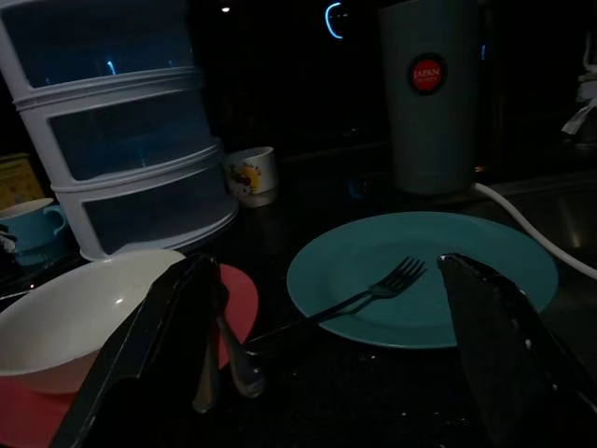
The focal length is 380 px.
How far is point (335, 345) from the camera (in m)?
0.265
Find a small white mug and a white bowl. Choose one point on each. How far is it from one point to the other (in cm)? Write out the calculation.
Small white mug: pixel (252, 173), depth: about 57.5 cm
White bowl: pixel (54, 330), depth: about 31.2 cm
Gap across the image: about 21.0 cm
Depth gap = 57.5 - 31.2 = 26.3 cm
Distance = sqrt(gap across the image^2 + depth gap^2) = sqrt(21.0^2 + 26.3^2) = 33.7 cm
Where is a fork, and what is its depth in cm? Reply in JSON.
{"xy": [409, 271], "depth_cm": 34.0}
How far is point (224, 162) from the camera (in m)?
0.583
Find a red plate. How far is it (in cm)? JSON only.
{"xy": [32, 415], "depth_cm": 24.0}
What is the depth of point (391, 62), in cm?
47.4
